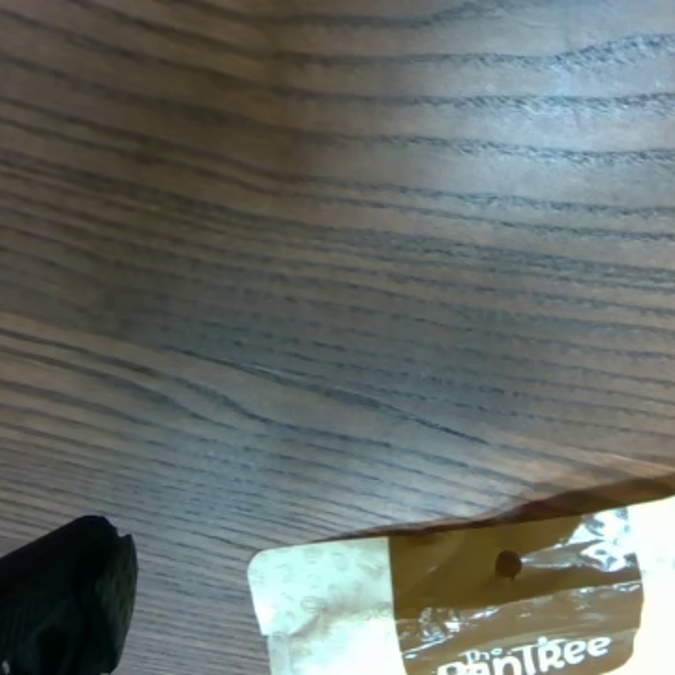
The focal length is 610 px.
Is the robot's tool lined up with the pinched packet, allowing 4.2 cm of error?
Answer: No
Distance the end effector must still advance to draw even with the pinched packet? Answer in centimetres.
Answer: 5 cm
